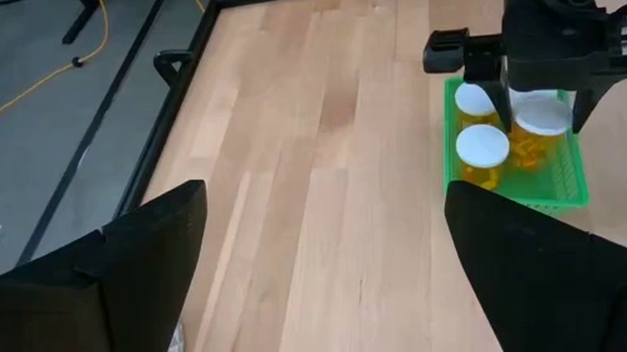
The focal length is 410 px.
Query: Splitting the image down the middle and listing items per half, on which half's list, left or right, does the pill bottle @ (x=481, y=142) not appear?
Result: left
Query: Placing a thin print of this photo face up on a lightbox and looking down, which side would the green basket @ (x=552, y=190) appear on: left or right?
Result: right
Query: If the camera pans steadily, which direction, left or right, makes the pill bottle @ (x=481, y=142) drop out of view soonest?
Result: left
